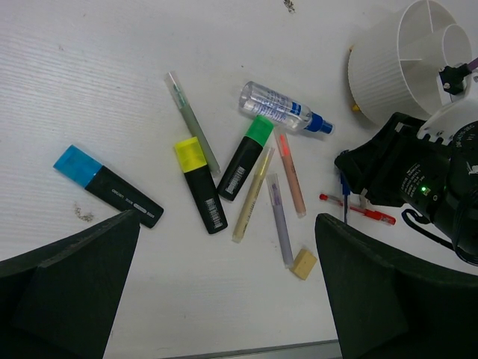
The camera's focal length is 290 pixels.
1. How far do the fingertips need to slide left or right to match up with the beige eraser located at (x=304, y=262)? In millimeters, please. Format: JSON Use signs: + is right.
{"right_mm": 91}
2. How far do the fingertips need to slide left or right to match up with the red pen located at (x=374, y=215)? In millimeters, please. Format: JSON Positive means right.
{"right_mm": 207}
